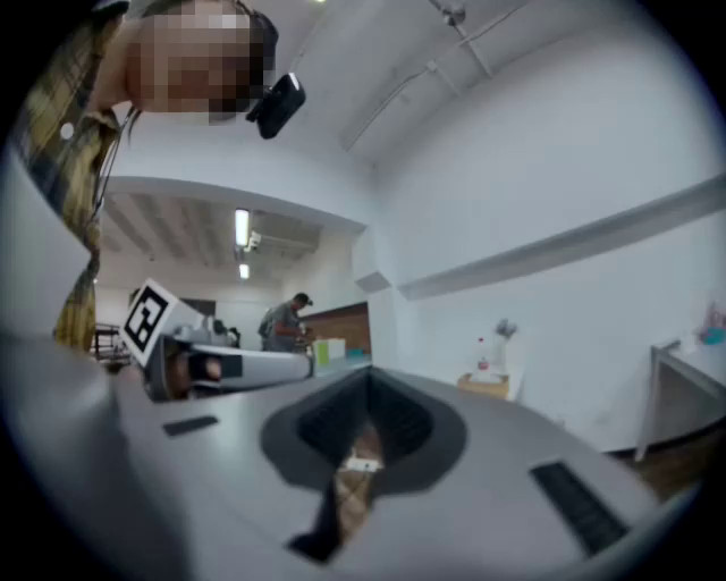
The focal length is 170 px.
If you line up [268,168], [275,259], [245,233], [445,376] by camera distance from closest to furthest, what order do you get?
[445,376] < [268,168] < [245,233] < [275,259]

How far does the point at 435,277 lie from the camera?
1.333 meters

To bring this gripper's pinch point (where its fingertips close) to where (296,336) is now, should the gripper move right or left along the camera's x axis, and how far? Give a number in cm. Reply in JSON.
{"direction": "left", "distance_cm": 75.0}

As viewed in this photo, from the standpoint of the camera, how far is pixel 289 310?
1.794 meters

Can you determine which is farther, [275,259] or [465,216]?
[275,259]

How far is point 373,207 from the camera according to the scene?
1.752m

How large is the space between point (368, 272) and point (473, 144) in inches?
56.34

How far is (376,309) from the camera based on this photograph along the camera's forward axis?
170.9cm

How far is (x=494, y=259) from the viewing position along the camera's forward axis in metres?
0.984

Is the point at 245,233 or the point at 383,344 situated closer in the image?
the point at 383,344

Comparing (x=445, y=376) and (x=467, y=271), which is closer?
(x=445, y=376)

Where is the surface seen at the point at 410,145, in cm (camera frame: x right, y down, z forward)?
(48.4, -153.9, 152.4)

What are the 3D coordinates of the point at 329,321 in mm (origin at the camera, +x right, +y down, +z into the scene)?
(-656, 636, 3028)

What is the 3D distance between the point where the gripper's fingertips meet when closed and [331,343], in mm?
1845

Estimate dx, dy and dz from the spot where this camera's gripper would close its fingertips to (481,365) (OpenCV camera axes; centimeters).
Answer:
(68.5, 41.2, 73.0)

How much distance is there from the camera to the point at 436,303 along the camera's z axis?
4.505 feet

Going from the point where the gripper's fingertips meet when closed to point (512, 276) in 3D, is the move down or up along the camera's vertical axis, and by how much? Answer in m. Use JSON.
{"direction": "up", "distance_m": 0.121}

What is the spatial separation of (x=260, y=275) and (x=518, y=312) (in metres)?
6.629

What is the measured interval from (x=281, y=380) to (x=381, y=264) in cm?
146.0

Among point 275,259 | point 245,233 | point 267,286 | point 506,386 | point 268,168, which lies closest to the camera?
point 506,386

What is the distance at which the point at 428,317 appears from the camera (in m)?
1.423

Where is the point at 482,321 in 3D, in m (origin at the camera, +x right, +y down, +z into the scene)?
(0.818, 0.245, 1.048)

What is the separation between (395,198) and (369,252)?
655 millimetres

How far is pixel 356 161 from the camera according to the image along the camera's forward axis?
1.834m

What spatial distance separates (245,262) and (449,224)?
5.100 m

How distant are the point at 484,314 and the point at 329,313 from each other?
2513mm

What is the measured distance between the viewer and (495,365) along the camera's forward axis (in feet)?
2.976
